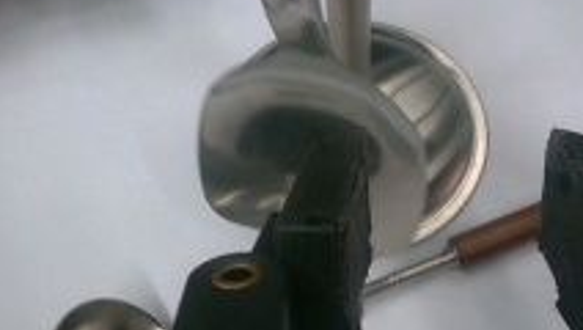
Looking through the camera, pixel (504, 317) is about 10.8 in away.
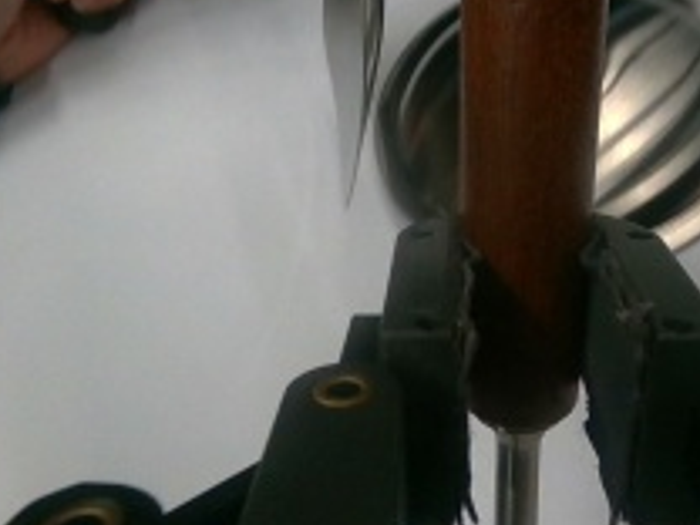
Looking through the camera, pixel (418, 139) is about 11.1 in away.
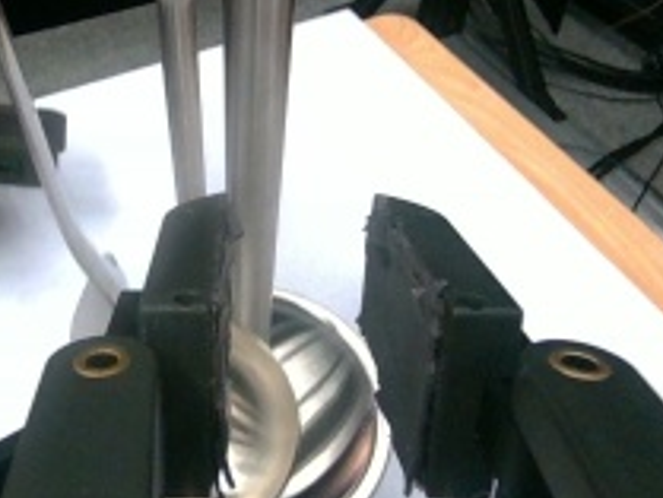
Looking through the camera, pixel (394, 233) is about 3.7 in away.
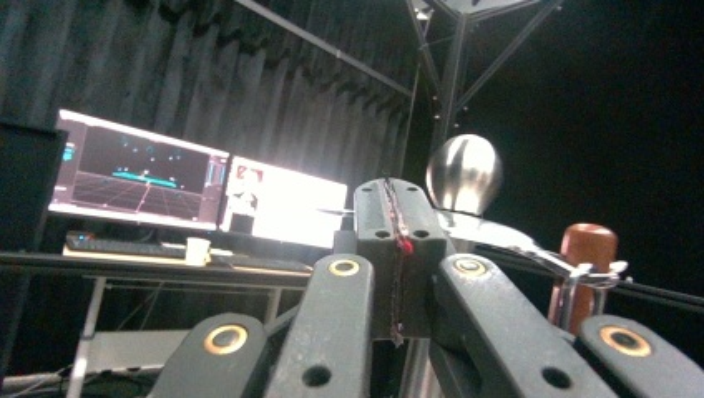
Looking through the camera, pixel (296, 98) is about 85.5 in away.
